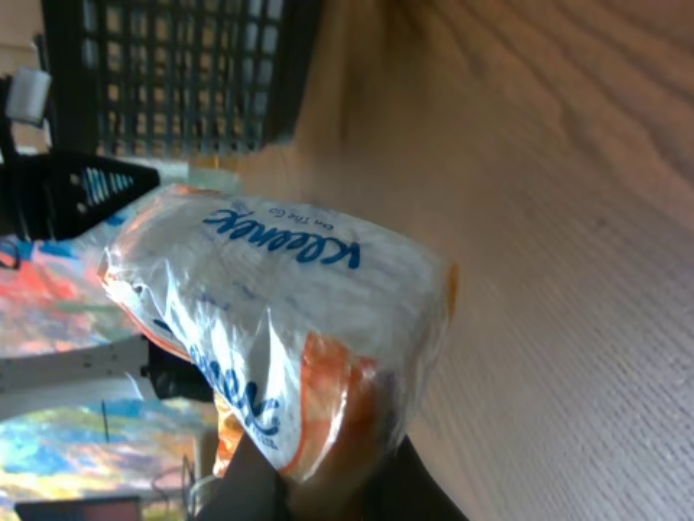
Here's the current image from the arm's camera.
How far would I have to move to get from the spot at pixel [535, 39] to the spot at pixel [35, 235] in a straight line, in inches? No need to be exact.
14
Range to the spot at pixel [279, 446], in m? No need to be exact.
0.07
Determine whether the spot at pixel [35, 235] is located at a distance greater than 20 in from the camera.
No
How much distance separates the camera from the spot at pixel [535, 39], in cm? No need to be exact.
23
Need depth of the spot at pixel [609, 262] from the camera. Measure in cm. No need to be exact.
19
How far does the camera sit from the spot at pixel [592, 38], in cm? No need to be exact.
20
